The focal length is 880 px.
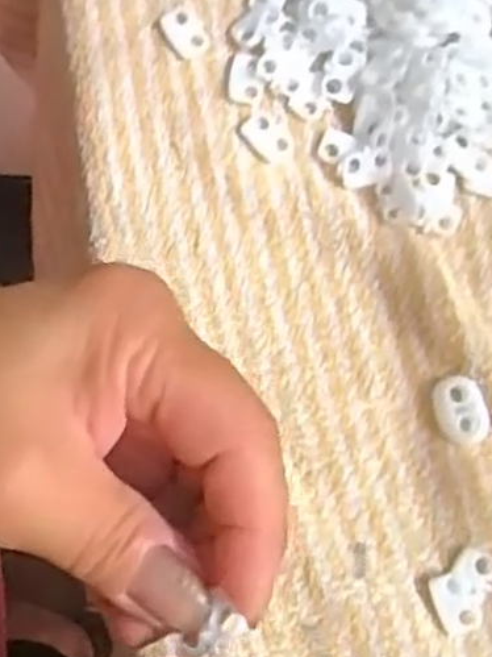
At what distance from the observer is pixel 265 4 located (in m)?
0.32

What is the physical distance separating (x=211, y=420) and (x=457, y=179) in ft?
0.57

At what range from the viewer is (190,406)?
0.597ft

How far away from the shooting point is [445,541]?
11.18 inches

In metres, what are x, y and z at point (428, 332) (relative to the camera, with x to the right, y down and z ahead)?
(0.059, 0.002, 0.297)

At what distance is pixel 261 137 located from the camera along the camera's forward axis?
30.8cm

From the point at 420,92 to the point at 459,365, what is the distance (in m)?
0.09

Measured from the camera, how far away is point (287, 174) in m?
0.30

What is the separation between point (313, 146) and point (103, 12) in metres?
0.09

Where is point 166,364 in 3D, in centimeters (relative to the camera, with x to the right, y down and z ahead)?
(-1.7, 0.8, 18.5)

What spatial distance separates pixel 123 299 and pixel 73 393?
23 mm

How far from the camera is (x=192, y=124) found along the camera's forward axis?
0.30 m

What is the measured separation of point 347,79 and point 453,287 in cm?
8.1

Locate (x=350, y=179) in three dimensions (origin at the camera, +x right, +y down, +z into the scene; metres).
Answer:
(0.035, -0.051, 0.309)

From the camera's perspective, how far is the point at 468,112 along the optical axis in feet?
1.03

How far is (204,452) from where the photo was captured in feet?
0.60

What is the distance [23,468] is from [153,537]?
0.123 feet

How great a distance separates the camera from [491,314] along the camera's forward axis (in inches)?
12.05
